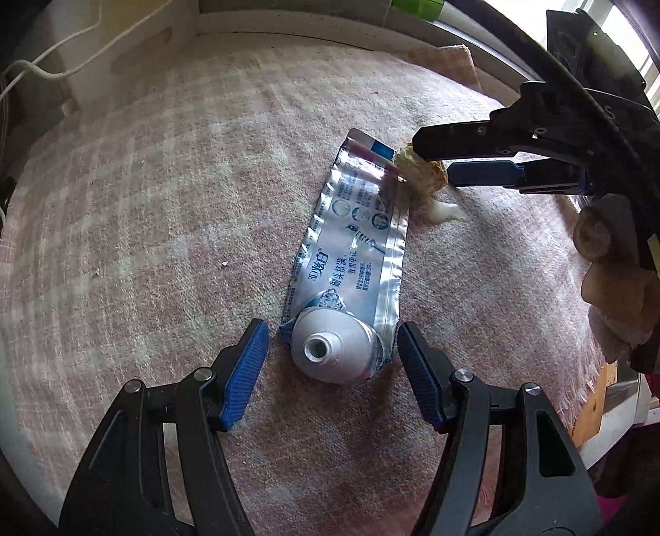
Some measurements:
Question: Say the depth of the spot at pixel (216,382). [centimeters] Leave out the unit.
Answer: 7.1

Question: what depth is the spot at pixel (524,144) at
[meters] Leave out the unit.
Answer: 0.080

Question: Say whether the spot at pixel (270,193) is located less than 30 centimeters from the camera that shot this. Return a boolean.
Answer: true

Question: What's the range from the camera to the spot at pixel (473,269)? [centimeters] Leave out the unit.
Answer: 14.1

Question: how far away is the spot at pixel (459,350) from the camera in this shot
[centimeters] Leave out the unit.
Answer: 12.0

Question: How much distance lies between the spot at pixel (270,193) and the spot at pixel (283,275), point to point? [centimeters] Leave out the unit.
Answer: 5.3

